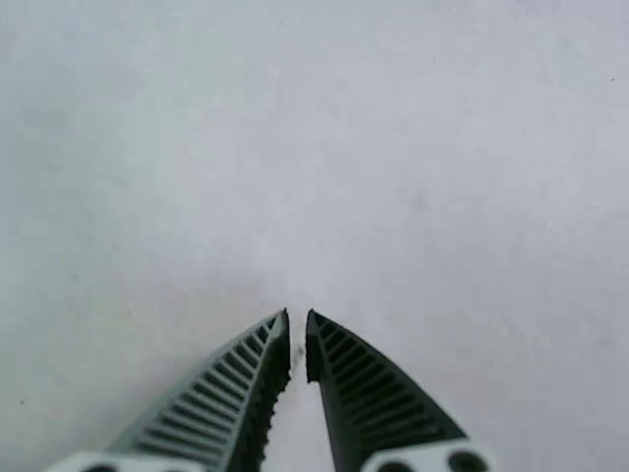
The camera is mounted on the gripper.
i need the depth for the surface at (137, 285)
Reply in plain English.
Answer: It's roughly 15.8 centimetres from the lens.
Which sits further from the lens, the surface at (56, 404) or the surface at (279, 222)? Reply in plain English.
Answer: The surface at (279, 222) is the more distant one.
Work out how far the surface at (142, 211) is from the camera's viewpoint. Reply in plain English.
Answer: Looks like 16.9 centimetres.
